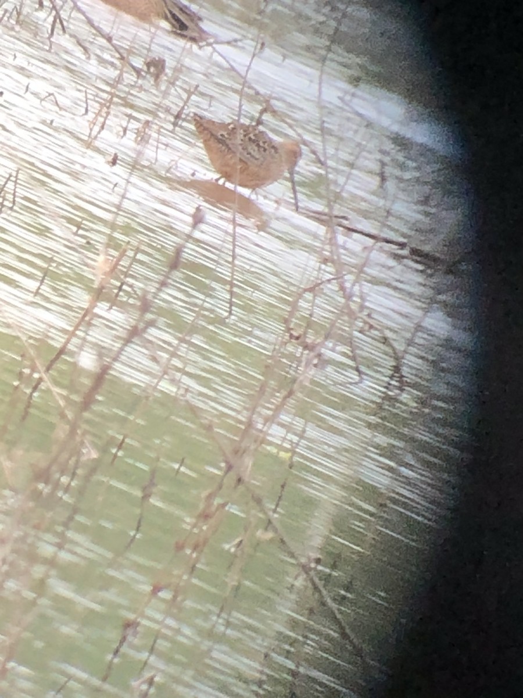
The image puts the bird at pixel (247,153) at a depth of 1.114m.
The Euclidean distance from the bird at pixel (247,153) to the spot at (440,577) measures 0.674m.
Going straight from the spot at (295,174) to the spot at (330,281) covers 0.164m.
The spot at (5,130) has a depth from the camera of 1.090m.
